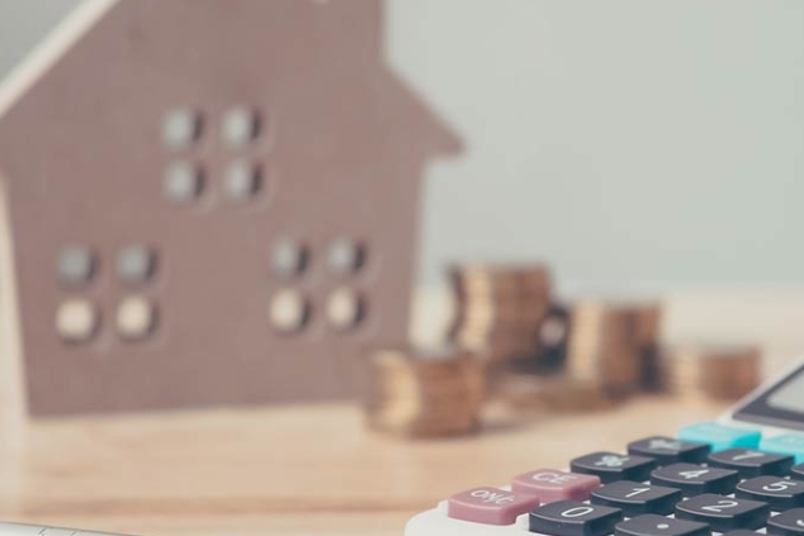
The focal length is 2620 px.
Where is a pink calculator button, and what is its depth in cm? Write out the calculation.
Pixel: (556, 484)
Opposite edges: (510, 483), (599, 485)
Size in pixels = sqrt((599 - 510)^2 + (485 - 483)^2) = 89 px
Actual size ≈ 1.7 cm
Depth = focal length * actual size / size in pixels = 2620 * 1.7 / 89 = 50.0 cm
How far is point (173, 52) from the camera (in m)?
0.69
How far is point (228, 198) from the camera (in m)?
0.70
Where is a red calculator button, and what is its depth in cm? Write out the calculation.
Pixel: (490, 506)
Opposite edges: (447, 506), (540, 504)
Size in pixels = sqrt((540 - 447)^2 + (506 - 504)^2) = 93 px
Actual size ≈ 1.7 cm
Depth = focal length * actual size / size in pixels = 2620 * 1.7 / 93 = 47.9 cm
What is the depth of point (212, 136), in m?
0.70
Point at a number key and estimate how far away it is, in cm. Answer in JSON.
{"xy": [781, 492], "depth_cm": 48.1}
